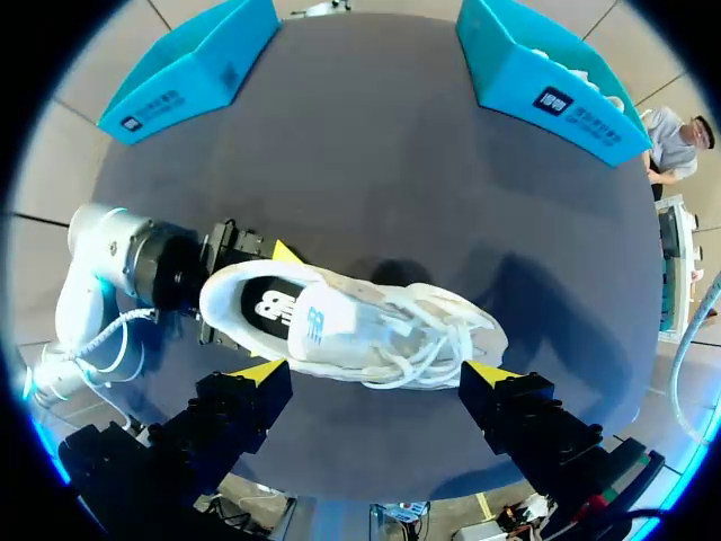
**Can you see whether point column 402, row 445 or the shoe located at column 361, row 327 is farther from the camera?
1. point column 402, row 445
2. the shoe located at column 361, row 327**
1

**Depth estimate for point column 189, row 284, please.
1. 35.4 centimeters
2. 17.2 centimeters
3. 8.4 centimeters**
2

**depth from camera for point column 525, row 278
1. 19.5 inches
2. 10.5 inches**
2

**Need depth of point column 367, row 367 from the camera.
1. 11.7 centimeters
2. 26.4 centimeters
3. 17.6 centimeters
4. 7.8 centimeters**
3

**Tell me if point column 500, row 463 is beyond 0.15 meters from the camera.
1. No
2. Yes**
2

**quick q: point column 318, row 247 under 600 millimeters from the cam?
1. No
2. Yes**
2

